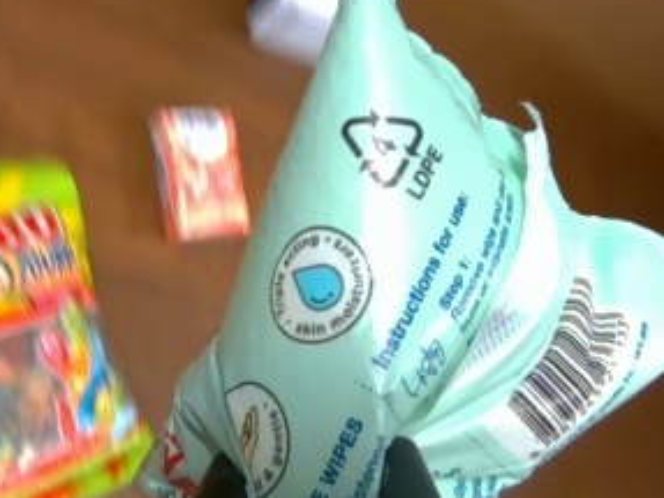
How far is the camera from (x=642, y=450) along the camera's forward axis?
2.650ft

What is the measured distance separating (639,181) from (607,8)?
24.6cm

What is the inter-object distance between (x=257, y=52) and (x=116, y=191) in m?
0.165

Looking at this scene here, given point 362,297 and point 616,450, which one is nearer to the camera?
point 362,297

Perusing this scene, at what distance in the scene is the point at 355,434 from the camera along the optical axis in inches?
3.22

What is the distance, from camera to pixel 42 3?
0.441 meters

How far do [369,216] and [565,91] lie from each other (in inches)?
32.36

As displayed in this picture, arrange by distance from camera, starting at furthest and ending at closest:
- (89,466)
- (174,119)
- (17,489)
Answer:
(174,119) > (89,466) > (17,489)

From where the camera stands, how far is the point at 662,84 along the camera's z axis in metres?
0.896

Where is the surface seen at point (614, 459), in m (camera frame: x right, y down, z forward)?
(0.284, 0.211, 0.767)

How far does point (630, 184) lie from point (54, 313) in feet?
2.397

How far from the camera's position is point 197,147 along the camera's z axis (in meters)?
0.468

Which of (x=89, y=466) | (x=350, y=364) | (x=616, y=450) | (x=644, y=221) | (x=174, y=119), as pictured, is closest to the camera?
(x=350, y=364)

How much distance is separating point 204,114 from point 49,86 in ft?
0.312

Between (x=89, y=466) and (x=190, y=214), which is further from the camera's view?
(x=190, y=214)

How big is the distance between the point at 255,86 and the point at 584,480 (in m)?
0.485

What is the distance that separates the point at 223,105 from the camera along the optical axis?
0.519m

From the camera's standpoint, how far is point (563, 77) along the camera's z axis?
847 mm

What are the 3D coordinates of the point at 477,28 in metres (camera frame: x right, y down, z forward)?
(0.146, -0.221, 0.749)

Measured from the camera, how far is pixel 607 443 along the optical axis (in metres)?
0.766

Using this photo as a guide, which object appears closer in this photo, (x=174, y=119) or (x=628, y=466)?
(x=174, y=119)

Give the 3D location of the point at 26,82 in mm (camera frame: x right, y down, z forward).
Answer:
(-177, -96, 426)

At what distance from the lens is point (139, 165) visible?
1.533 ft
